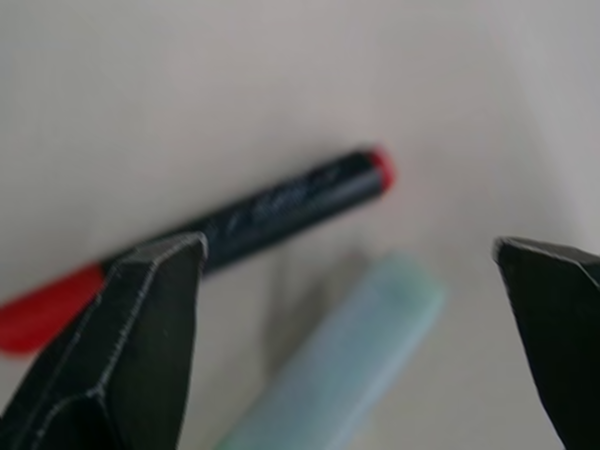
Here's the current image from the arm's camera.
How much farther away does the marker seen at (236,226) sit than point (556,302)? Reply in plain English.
2.9 inches more distance.
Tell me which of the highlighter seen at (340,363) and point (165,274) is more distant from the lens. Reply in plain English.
Probably the highlighter seen at (340,363).
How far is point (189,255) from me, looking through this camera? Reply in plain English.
Close to 3.7 inches.
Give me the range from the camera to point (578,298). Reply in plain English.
Point (578,298) sits about 2.9 inches away.
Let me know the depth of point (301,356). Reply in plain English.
Depth: 5.8 inches.
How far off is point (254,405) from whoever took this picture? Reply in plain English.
Maybe 5.7 inches.
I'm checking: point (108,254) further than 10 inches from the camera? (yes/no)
no
